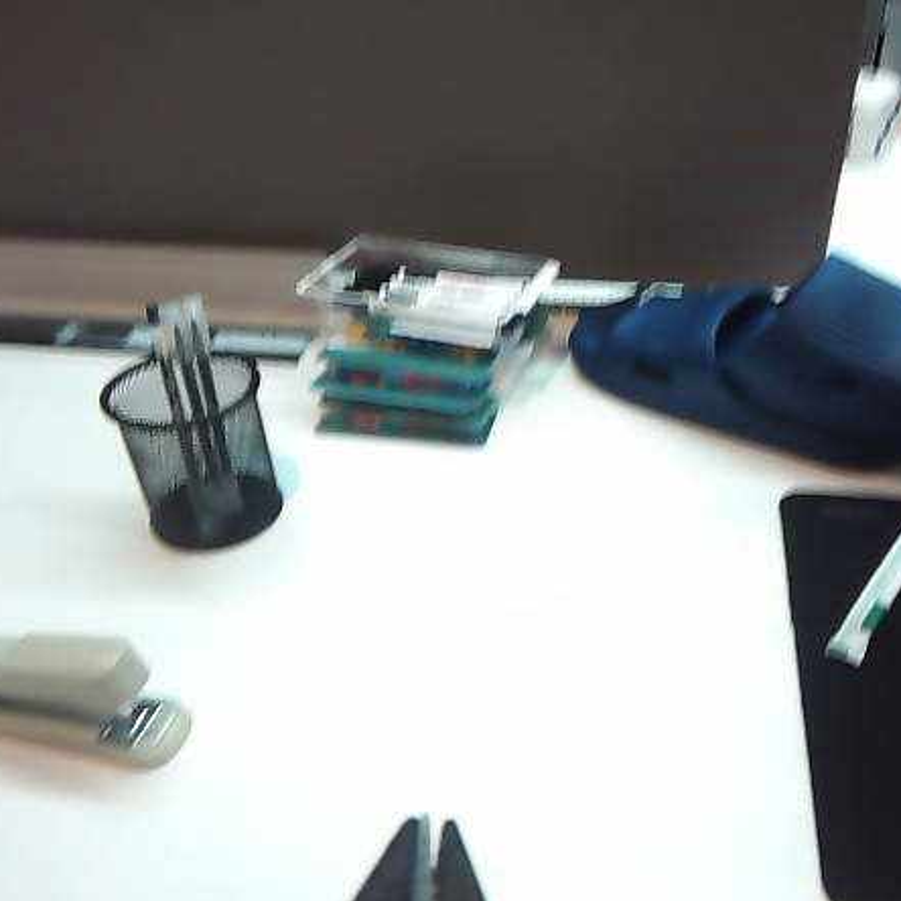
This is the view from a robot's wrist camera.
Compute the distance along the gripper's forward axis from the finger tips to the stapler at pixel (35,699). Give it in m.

0.274

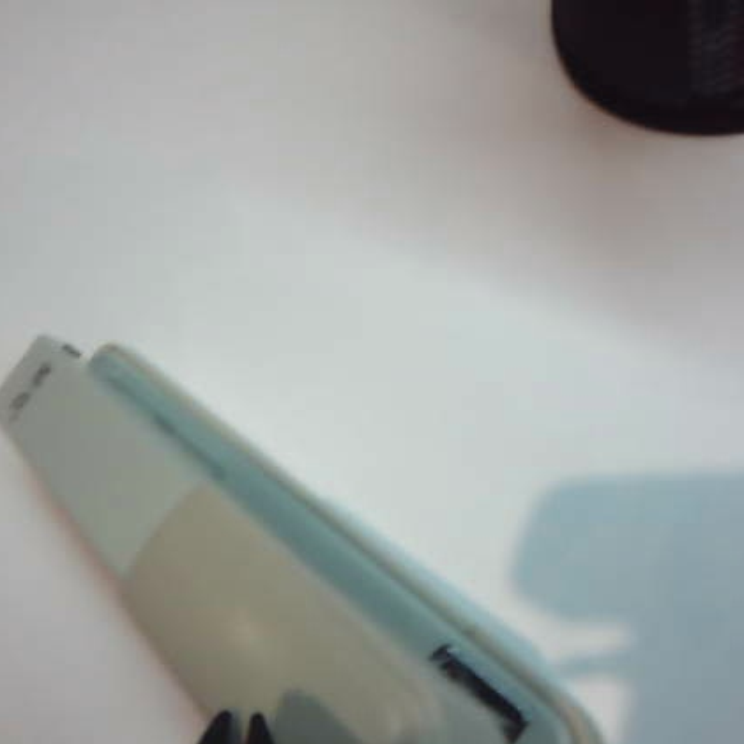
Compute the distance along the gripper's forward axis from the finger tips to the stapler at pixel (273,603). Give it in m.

0.026

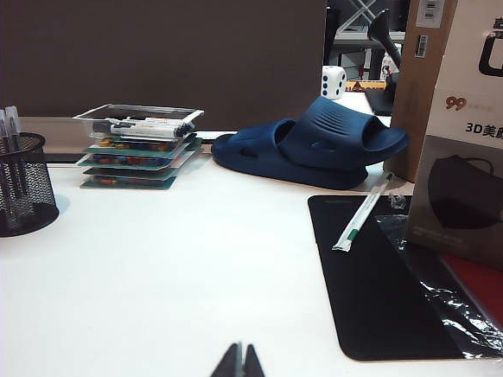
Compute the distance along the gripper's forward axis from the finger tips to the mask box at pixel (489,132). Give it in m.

0.271

